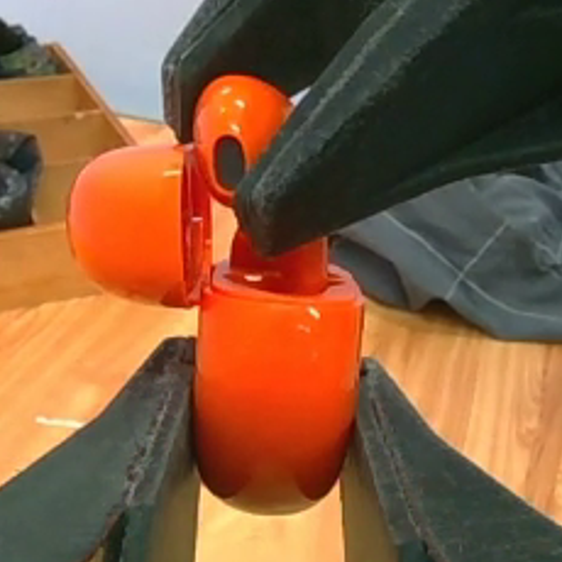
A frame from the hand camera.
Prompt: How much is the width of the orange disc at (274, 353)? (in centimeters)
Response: 1.9 centimeters.

